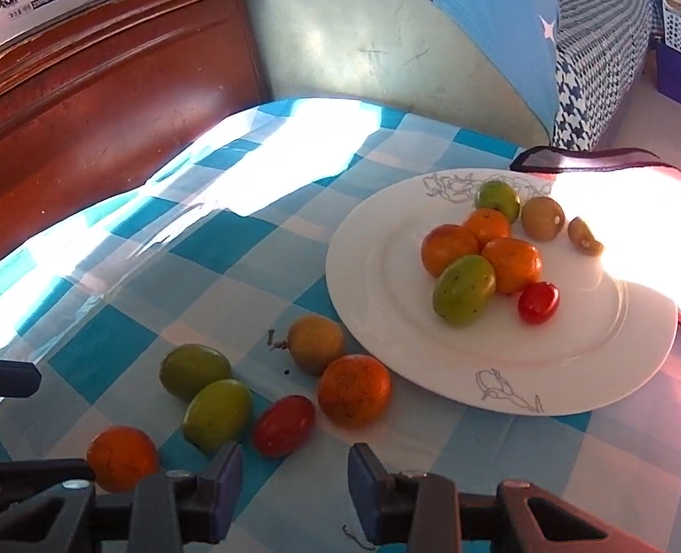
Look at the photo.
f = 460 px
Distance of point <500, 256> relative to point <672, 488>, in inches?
5.7

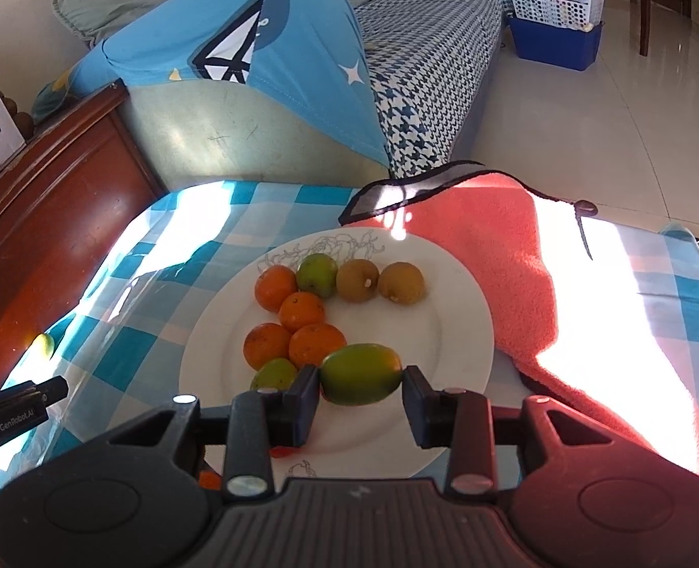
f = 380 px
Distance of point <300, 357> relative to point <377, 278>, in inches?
2.9

